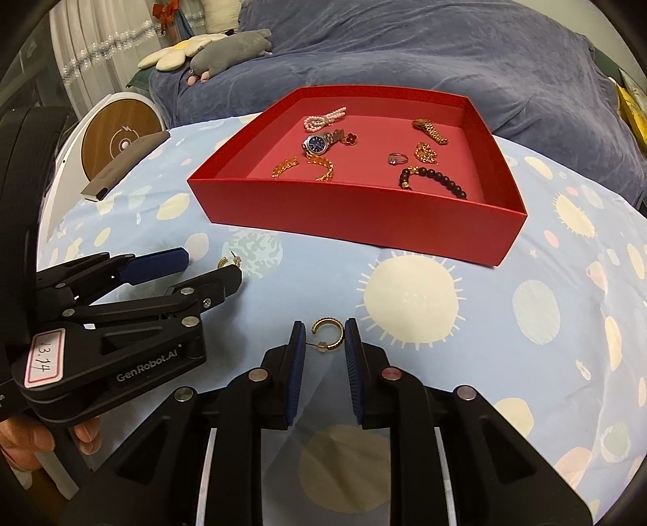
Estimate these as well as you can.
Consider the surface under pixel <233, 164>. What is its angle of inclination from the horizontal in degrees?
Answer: 87°
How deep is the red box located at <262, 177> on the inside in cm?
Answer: 4.9 centimetres
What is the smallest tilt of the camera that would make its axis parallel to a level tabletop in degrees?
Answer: 54°
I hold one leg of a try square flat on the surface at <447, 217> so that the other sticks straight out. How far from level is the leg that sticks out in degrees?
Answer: 1°
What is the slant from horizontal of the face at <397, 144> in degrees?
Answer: 1°
